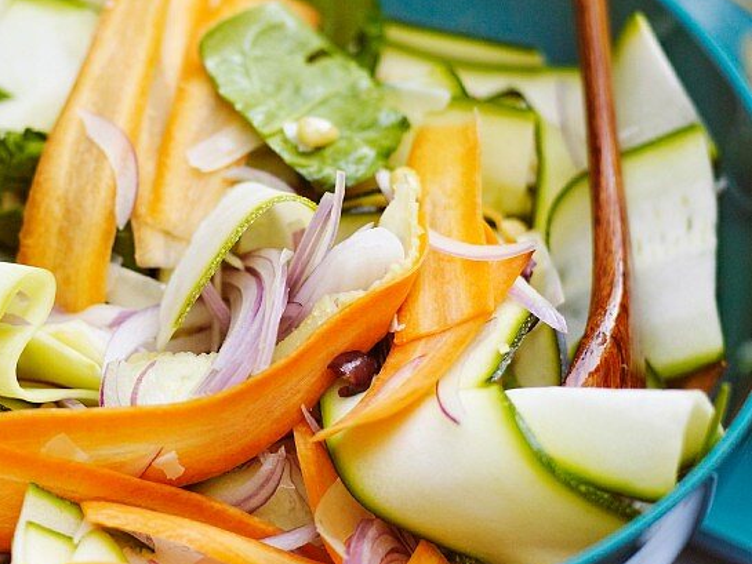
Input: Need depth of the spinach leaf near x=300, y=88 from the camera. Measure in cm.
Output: 58.2
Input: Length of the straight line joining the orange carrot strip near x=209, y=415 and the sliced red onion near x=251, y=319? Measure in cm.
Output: 3.6
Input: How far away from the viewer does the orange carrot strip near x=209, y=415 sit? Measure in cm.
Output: 51.1
